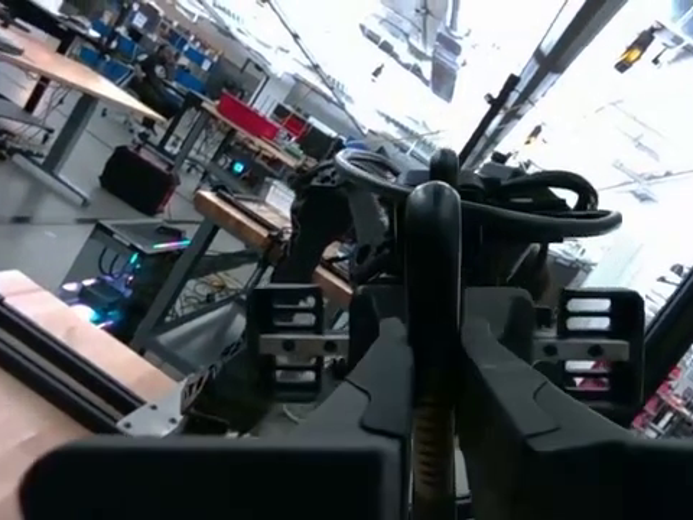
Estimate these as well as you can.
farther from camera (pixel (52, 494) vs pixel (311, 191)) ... pixel (311, 191)
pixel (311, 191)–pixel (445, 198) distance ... 47.4 cm
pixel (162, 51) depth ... 456.7 cm
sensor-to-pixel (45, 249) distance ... 265.2 cm
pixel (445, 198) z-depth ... 9.1 cm
